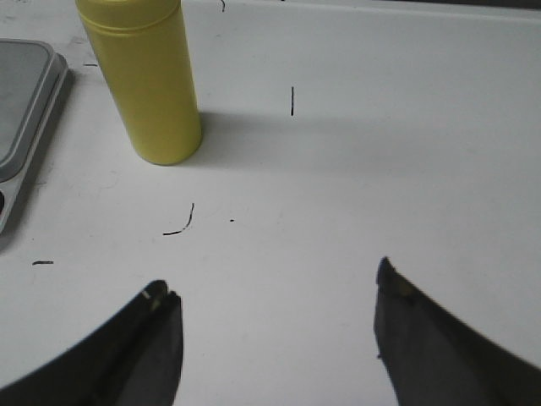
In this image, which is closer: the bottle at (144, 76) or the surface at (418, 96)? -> the bottle at (144, 76)
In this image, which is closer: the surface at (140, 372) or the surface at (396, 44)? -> the surface at (140, 372)
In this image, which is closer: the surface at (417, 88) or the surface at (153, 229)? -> the surface at (153, 229)
